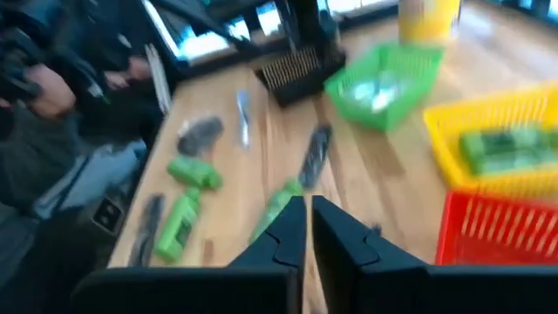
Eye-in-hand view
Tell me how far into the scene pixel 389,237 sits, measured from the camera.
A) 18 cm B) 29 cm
B
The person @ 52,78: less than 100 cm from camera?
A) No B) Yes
B
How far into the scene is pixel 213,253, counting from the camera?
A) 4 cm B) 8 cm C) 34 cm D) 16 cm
C
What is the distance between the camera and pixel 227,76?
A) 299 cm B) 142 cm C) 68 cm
C
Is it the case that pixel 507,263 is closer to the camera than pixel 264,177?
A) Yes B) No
A
